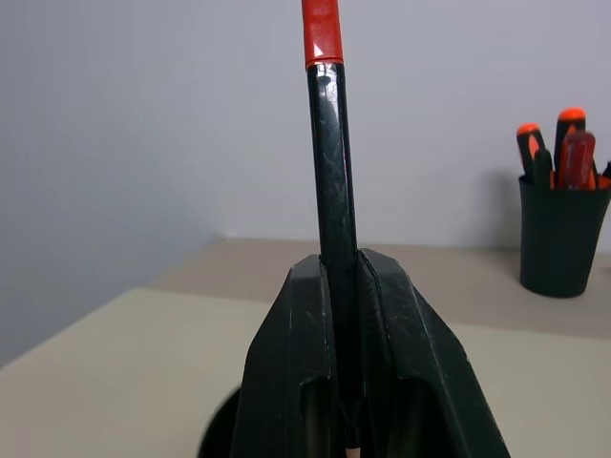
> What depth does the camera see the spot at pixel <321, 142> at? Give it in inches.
3.8 in
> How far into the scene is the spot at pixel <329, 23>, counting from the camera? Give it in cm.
10.0 cm
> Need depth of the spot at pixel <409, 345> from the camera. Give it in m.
0.061 m
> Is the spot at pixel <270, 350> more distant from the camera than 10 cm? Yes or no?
no
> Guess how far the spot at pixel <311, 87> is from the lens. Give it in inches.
3.9 in
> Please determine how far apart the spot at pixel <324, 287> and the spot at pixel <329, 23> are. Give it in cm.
7.1 cm
